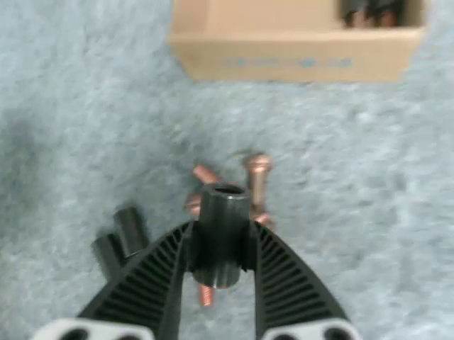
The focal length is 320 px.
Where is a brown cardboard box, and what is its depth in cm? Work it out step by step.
Pixel: (287, 40)
Endpoints: (168, 40), (419, 40)
Apparent size = 419 - 168 = 251 px
True size: about 14.6 cm
Distance from the camera = focal length * true size / apparent size = 320 * 14.6 / 251 = 18.6 cm
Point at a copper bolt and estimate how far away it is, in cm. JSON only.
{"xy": [259, 166], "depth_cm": 21.5}
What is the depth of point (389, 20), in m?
0.214
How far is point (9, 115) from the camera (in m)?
0.304
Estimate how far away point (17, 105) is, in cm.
30.4
